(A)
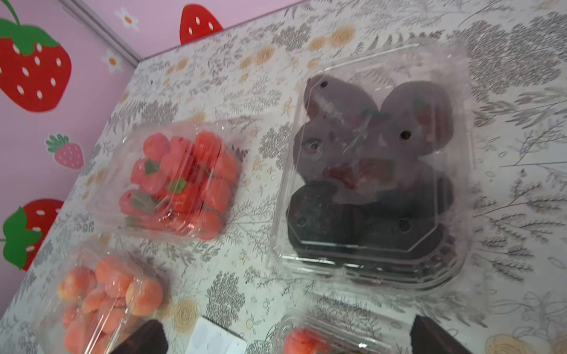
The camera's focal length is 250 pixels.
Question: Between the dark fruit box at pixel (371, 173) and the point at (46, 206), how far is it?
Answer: Roughly 0.809 m

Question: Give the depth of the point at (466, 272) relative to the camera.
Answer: Roughly 0.203 m

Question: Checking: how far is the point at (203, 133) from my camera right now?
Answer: Roughly 0.346 m

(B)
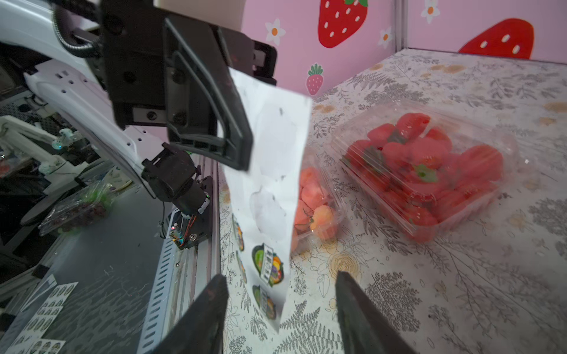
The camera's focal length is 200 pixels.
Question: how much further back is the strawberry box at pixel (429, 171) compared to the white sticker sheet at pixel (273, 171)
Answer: Roughly 0.177 m

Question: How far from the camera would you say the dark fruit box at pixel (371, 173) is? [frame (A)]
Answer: Roughly 0.196 m

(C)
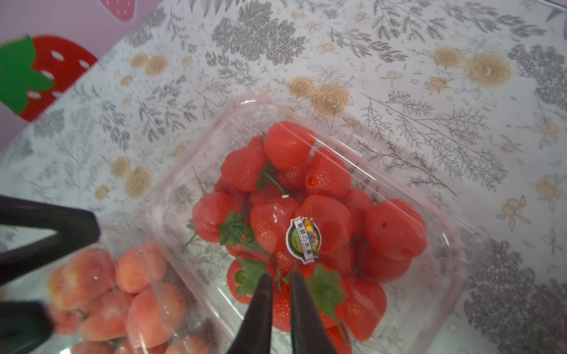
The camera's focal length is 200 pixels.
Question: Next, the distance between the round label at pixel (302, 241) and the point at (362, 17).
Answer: Roughly 0.303 m

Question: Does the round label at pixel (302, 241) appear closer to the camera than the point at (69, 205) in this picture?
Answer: Yes

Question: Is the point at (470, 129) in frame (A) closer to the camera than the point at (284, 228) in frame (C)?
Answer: No

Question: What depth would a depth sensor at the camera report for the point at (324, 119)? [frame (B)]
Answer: Roughly 0.550 m

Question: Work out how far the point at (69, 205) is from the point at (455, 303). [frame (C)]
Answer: Roughly 0.452 m

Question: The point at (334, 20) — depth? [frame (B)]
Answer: Roughly 0.632 m

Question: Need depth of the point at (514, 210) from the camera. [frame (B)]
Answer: Roughly 0.238 m

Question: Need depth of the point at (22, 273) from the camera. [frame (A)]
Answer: Roughly 0.606 m

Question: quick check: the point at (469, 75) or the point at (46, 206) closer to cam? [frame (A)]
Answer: The point at (469, 75)

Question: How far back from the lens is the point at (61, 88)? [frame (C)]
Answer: Roughly 0.390 m

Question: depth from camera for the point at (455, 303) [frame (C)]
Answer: Roughly 0.168 m

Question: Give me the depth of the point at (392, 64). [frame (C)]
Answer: Roughly 0.245 m

